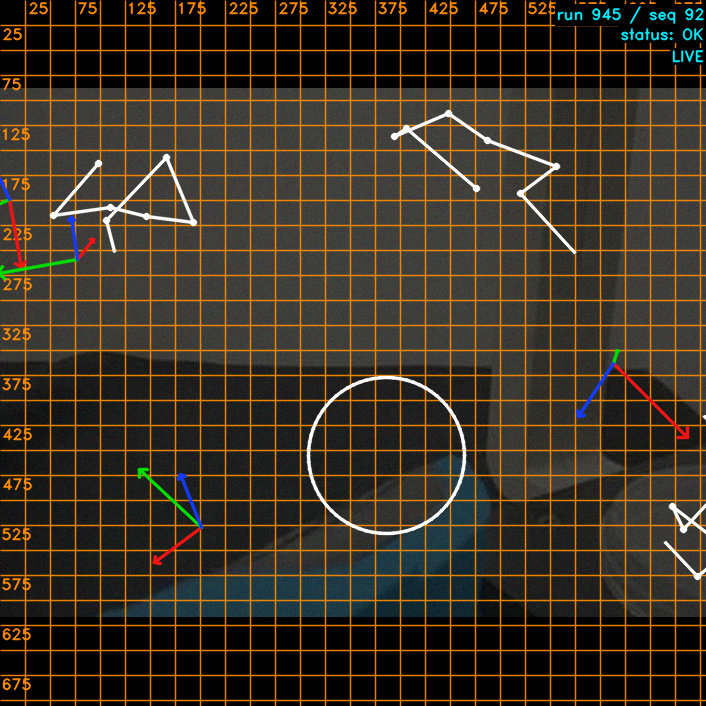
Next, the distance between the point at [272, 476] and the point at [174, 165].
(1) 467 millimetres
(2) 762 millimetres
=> (1) 467 millimetres
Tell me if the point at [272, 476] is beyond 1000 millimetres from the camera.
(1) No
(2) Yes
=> (1) No
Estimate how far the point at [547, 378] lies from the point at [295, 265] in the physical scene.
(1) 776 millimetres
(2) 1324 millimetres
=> (1) 776 millimetres
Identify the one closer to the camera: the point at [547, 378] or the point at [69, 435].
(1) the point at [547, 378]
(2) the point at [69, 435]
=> (1) the point at [547, 378]
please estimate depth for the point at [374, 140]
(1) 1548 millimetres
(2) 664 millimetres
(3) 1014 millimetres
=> (3) 1014 millimetres
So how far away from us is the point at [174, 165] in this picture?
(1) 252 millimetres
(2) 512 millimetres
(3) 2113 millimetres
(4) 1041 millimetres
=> (4) 1041 millimetres
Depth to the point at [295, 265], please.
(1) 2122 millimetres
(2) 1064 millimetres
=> (2) 1064 millimetres
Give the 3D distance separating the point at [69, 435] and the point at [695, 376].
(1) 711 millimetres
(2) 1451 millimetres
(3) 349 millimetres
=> (1) 711 millimetres
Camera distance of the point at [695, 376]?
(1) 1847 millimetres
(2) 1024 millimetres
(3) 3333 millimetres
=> (2) 1024 millimetres
